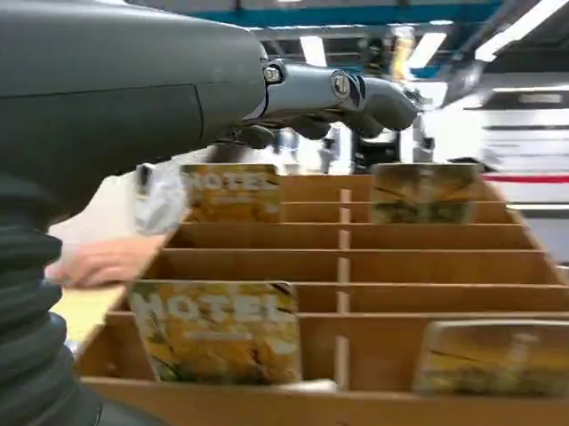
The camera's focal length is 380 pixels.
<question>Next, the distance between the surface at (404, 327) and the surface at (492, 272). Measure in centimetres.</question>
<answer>Around 7.4cm, point to point.</answer>
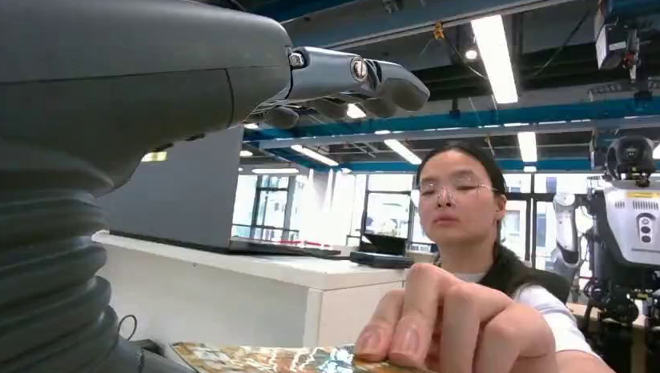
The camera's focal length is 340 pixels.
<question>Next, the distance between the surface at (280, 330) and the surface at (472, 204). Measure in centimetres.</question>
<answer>Around 42.9cm, point to point.</answer>
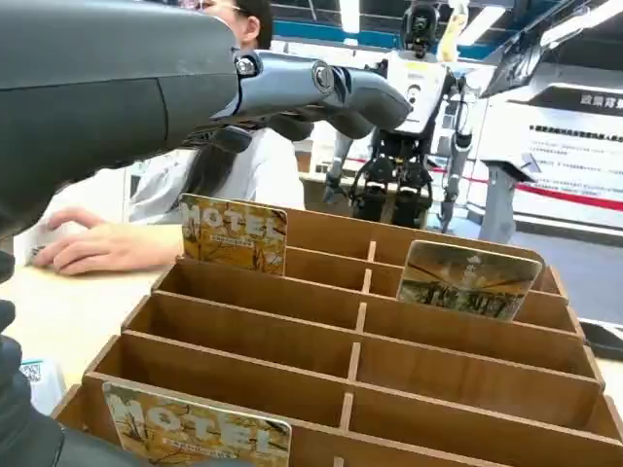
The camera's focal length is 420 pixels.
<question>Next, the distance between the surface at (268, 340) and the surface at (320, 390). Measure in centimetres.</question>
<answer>Around 4.0cm, point to point.</answer>
